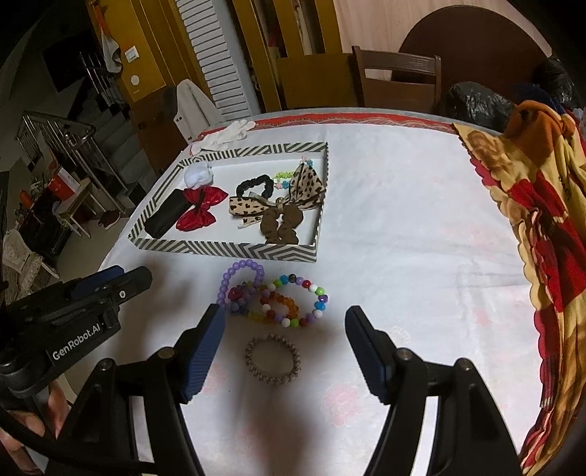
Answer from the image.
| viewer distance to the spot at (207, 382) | 0.21 m |
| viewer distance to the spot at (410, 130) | 0.41 m |
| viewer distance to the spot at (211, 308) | 0.11 m |
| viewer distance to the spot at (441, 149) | 0.36 m |
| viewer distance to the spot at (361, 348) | 0.09 m |
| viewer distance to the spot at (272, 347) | 0.22 m |
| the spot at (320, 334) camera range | 0.22 m |
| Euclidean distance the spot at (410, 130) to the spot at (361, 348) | 0.54 m |
